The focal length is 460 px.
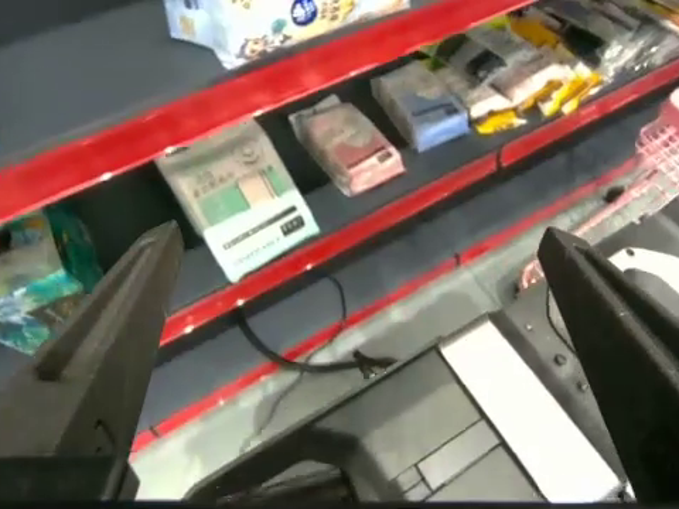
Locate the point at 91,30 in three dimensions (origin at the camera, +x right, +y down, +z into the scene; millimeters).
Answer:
(-235, -212, 441)

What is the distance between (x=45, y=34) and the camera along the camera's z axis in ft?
1.432

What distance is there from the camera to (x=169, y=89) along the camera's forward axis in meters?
0.410

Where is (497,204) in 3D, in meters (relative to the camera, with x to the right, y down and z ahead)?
(0.432, -0.137, 1.299)

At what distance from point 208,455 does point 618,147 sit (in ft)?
4.631

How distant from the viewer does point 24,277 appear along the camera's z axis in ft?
1.763

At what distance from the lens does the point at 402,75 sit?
36.70 inches

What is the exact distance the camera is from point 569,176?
1.352 m

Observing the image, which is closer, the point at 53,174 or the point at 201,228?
the point at 53,174

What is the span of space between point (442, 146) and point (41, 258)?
0.696 metres

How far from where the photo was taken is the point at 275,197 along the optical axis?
0.756 meters

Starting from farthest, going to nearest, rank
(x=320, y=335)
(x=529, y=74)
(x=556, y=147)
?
(x=556, y=147) → (x=320, y=335) → (x=529, y=74)

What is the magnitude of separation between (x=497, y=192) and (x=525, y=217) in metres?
0.100

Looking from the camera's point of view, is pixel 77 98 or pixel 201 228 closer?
pixel 77 98

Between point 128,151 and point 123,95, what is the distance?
1.90 inches

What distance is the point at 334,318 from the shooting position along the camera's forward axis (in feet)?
3.713

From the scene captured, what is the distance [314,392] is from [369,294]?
0.278 meters

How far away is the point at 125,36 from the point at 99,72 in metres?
0.051

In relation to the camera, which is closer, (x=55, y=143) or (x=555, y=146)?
(x=55, y=143)

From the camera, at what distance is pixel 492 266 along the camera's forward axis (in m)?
1.359

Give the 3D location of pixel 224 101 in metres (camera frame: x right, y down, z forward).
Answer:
(-0.105, -0.140, 0.427)

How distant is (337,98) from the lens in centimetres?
91.6

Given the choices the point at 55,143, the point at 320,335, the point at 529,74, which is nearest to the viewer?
the point at 55,143
